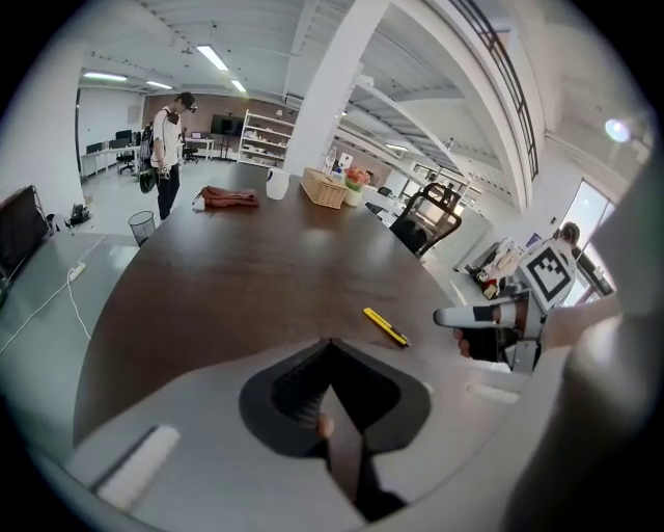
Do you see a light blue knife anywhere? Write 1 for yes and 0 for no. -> 0
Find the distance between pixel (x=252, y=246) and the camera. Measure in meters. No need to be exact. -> Around 0.30 m
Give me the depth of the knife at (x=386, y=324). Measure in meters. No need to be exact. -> Around 0.26 m
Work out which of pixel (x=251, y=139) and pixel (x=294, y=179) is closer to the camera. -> Pixel (x=294, y=179)
